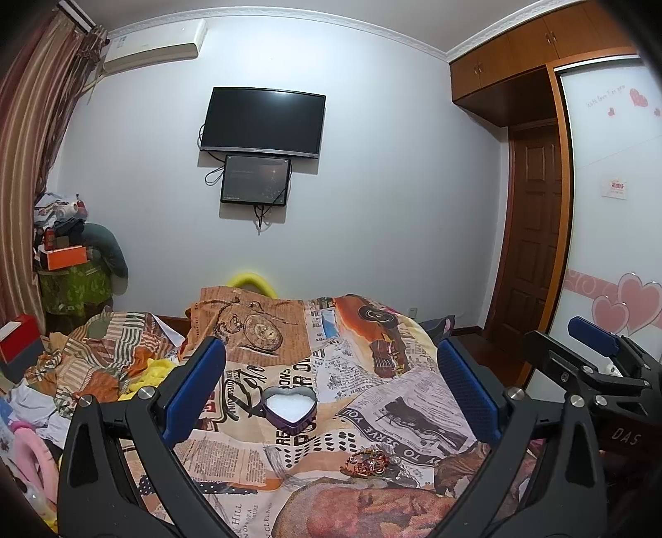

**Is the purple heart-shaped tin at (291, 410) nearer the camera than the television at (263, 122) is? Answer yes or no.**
Yes.

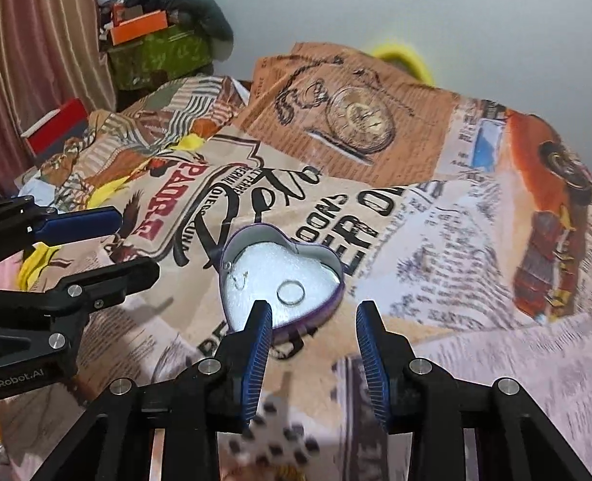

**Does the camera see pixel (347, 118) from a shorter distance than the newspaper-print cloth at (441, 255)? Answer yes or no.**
No.

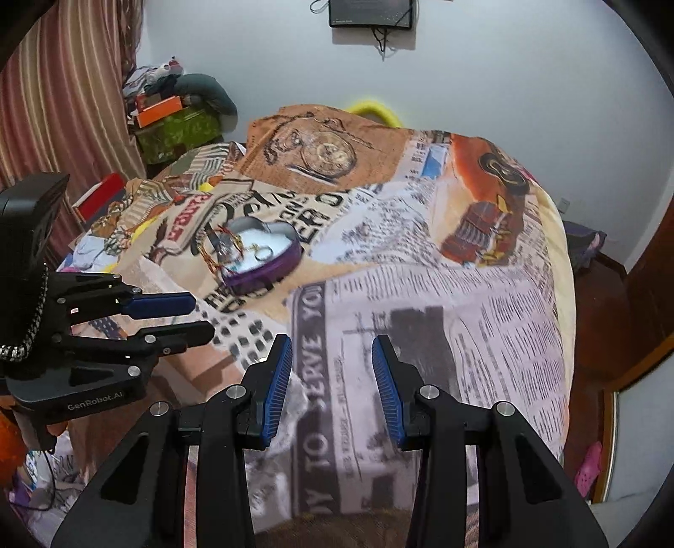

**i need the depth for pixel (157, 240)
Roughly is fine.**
1 ft.

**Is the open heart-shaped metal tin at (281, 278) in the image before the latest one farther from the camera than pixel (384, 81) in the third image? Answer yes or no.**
No.

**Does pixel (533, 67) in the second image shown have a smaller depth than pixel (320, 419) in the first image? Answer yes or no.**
No.

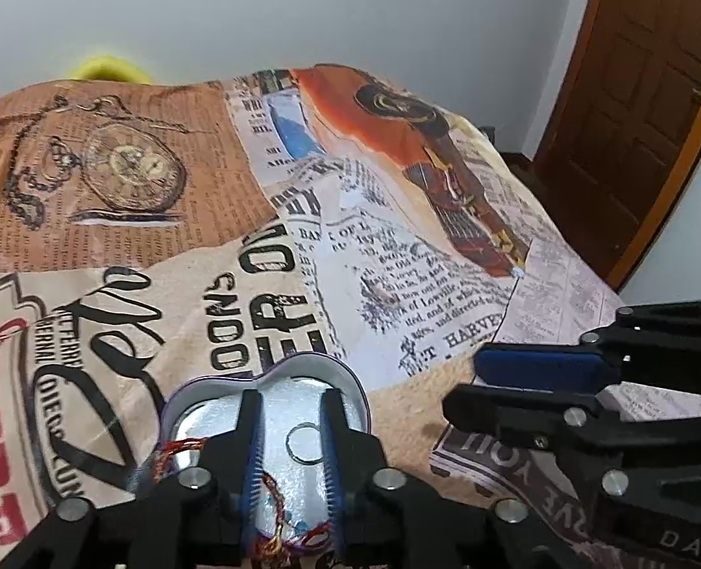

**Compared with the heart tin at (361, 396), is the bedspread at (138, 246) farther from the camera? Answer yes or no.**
Yes.

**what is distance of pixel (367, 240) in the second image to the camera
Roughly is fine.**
1 ft.

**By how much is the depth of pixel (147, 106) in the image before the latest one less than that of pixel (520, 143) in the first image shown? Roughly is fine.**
2 ft.

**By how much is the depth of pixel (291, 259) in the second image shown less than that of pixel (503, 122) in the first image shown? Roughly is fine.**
5 ft.

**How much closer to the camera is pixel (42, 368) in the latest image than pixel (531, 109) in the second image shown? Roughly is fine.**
2 ft.

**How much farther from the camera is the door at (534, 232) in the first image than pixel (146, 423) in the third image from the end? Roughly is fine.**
5 ft.

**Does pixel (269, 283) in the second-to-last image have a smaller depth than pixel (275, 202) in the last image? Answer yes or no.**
Yes.

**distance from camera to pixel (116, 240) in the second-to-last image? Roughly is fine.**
2 ft.

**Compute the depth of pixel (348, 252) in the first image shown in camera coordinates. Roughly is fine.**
5 ft.

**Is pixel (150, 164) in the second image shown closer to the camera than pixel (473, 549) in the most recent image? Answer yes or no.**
No.

